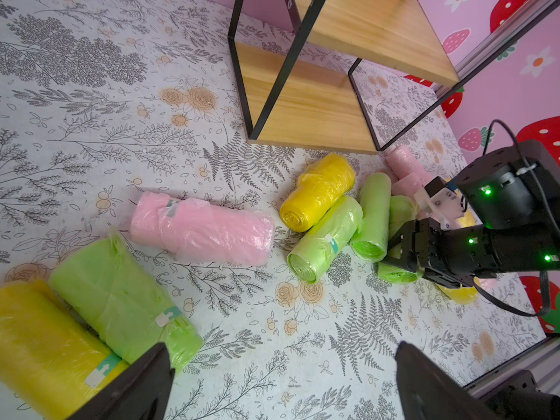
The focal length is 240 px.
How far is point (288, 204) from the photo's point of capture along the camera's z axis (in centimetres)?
32.6

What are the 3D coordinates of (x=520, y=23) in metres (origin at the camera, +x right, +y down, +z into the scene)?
(0.615, -0.445, 0.596)

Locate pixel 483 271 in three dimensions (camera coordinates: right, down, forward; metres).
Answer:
(0.231, 0.065, 0.255)

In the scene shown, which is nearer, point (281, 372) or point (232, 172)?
point (281, 372)

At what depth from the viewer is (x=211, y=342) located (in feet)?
0.83

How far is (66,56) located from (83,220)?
0.21 m

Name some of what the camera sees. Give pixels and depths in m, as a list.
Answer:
- light green roll (396, 273): 0.360 m

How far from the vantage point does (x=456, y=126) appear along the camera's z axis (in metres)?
0.73

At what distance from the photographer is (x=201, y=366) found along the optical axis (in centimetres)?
24.2

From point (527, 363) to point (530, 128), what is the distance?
0.52 metres

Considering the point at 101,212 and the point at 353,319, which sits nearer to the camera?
the point at 101,212

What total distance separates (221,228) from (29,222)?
7.17 inches

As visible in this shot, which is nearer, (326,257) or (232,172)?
(326,257)

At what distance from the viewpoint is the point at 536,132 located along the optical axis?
0.57 m

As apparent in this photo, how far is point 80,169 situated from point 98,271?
13.1 centimetres

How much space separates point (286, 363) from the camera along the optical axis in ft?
0.89

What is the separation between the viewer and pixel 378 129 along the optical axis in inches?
20.82

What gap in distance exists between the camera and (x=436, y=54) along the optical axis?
0.34 m
